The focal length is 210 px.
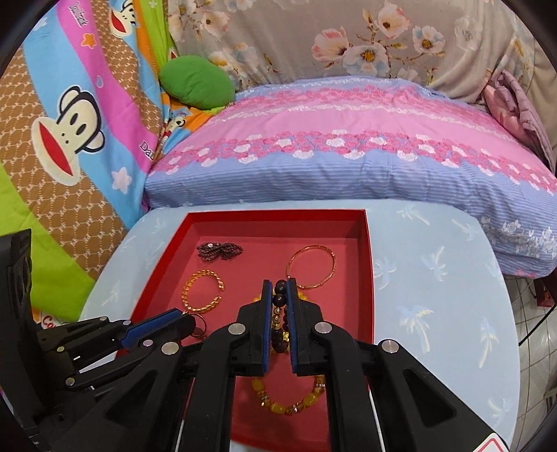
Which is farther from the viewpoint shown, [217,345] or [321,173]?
[321,173]

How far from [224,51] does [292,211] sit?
100.8cm

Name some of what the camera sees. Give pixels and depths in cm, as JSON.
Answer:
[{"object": "pink floral pillow", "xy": [347, 153], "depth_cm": 35.0}, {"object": "pale blue tabletop", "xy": [431, 278], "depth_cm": 20.0}]

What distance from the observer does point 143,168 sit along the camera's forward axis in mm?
446

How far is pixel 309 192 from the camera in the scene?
1.180 ft

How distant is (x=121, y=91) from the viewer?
1.188 feet

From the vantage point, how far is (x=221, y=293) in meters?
0.25

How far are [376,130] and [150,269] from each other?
521 mm

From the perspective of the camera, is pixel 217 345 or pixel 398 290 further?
pixel 398 290

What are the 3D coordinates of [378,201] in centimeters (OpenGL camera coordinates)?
(15.2, 5.0, -30.3)

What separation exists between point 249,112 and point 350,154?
450 millimetres

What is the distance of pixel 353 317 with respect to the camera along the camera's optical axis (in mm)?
196

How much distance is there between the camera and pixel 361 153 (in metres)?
0.34

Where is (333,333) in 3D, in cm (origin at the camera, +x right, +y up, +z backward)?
(2.1, -3.8, -7.5)

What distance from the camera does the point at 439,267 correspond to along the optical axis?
0.20 m

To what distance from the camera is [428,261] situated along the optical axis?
0.21 m

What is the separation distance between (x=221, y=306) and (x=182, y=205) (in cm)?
30.1
